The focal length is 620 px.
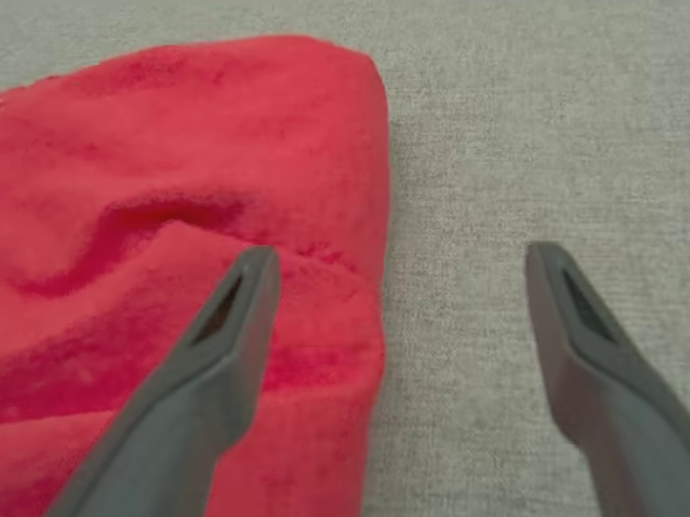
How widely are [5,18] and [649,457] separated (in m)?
0.357

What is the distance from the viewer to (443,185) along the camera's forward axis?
0.601ft

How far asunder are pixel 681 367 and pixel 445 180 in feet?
0.267

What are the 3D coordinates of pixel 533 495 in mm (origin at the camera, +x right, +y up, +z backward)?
(39, -49, -129)

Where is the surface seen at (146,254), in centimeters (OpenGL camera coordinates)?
(-4.2, 0.1, -13.3)

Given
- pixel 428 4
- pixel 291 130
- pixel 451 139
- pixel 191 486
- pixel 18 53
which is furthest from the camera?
pixel 18 53

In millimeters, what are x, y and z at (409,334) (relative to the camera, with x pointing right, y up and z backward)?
(16, -19, -155)

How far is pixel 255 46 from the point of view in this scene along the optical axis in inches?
6.53

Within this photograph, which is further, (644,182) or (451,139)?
(451,139)

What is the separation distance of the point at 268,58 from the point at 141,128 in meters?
0.039

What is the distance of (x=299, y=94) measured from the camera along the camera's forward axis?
160mm

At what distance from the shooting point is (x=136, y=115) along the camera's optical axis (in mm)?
154

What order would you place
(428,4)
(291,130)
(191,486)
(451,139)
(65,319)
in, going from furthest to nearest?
(428,4)
(451,139)
(291,130)
(65,319)
(191,486)

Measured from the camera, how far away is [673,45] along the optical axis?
0.690ft

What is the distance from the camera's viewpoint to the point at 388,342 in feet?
0.508

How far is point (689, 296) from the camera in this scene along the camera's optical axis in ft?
0.486

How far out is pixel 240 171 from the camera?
0.141m

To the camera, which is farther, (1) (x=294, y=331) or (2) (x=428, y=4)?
(2) (x=428, y=4)

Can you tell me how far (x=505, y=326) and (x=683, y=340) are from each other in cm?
4.1

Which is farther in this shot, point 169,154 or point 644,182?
point 644,182

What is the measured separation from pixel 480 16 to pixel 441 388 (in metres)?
0.163

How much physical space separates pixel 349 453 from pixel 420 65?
0.152 m

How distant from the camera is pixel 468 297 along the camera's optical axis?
0.158 metres
